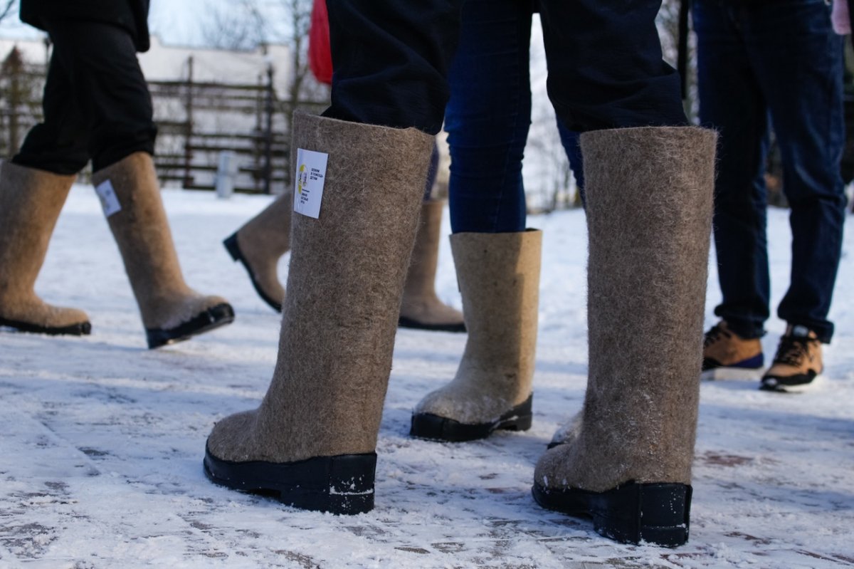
Let me check the distance from point [642, 82] to the brown sneaker at [794, 360]. In centimetres, please.

105

The black rubber sole at [303, 482] is less than 240 cm from camera, true?

yes

Check the photo: how much farther is the brown sneaker at [794, 360] than the grey felt boot at [639, 336], in centimetres?

94

Estimate depth: point [642, 82]. In centimetres, please.

160

Give me the depth of point [507, 201]. In centimetres, please.

196

Looking at this photo, what's the depth of the black trousers at [90, 101], in centimetres?

234

